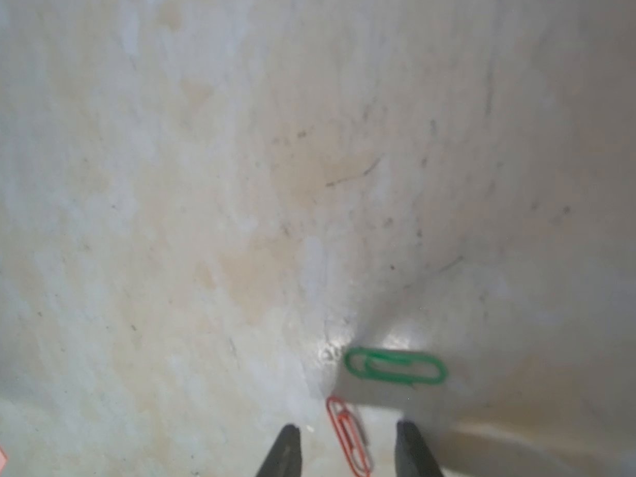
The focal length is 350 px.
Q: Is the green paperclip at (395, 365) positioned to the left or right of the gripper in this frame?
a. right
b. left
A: a.
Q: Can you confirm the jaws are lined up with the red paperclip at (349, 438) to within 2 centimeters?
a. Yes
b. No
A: a.
